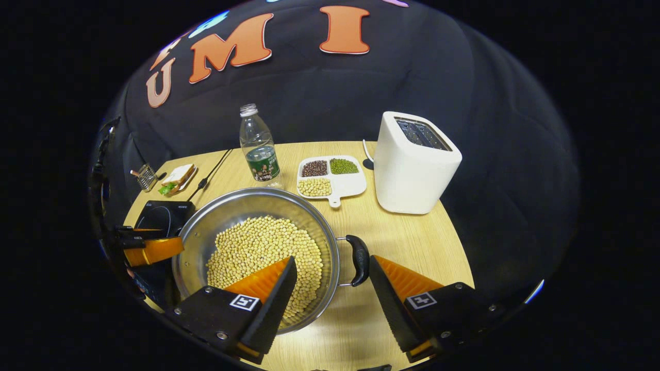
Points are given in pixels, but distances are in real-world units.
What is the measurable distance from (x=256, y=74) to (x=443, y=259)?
712 millimetres

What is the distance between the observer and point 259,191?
0.258 m

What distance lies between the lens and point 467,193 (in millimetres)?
532

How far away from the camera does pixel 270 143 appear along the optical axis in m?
0.275

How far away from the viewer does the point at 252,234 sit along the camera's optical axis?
0.255 metres

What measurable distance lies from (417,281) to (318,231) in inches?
6.20

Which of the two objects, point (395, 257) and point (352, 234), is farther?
point (352, 234)

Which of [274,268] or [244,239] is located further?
[244,239]

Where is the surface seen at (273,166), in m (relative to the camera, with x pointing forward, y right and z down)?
(0.299, -0.112, -0.048)

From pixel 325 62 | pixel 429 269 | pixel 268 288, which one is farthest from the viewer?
pixel 325 62

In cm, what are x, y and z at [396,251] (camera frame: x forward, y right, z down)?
(24.7, 10.6, 11.9)

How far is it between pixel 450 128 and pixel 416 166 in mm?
526

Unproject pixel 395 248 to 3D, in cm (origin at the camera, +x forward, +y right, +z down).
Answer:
(25.1, 10.5, 11.5)

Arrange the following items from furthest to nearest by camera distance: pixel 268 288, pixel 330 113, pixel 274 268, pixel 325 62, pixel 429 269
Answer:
pixel 330 113
pixel 325 62
pixel 429 269
pixel 274 268
pixel 268 288

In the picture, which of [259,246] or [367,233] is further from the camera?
[367,233]

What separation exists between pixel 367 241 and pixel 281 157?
37.0cm

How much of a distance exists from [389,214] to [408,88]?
1.533 feet

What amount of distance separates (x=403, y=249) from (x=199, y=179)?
572 mm

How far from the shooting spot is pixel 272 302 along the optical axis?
0.231 ft

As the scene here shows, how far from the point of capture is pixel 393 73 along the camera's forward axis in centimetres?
37.6

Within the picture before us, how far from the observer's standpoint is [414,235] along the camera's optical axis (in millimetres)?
268

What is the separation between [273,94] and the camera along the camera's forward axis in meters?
0.430

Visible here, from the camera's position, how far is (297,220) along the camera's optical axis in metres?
0.261
